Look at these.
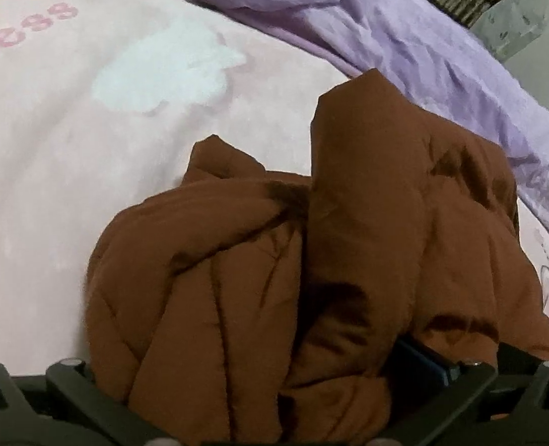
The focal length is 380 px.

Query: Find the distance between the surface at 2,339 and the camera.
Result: 0.100 meters
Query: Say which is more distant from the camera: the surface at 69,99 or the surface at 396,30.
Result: the surface at 396,30
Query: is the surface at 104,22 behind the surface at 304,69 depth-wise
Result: no
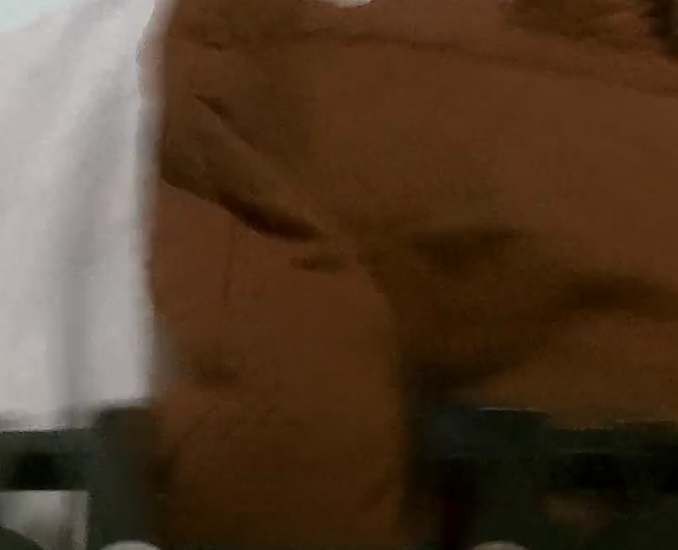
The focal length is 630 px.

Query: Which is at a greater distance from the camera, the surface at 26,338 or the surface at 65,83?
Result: the surface at 65,83
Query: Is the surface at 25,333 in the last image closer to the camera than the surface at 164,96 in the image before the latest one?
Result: yes
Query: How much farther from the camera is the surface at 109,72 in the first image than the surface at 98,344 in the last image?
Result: 0.035 meters
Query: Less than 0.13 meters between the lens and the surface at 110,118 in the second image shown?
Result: no
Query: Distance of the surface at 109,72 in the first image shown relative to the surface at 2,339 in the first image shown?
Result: 0.156 meters
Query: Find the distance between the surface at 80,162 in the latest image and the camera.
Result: 0.194 meters
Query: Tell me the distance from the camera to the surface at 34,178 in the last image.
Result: 0.185 meters
